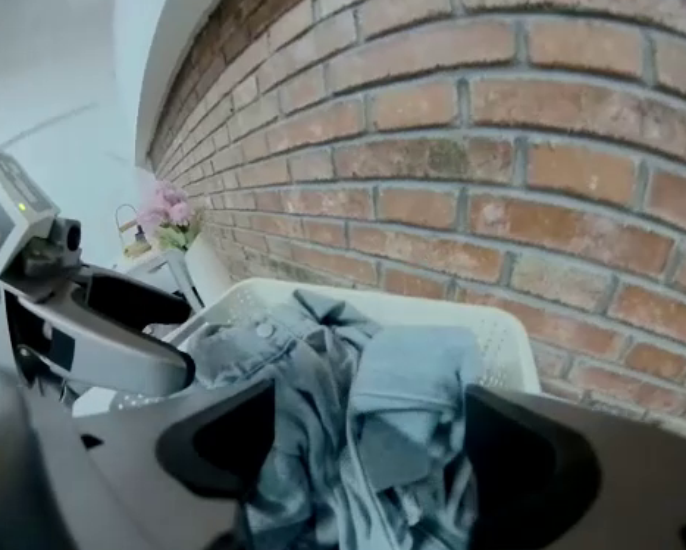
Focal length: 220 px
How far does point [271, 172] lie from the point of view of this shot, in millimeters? 433
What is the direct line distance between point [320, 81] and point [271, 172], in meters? 0.217
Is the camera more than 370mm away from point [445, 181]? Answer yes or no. No.
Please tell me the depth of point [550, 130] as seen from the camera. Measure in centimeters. 12.6
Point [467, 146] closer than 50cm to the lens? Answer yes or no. Yes.
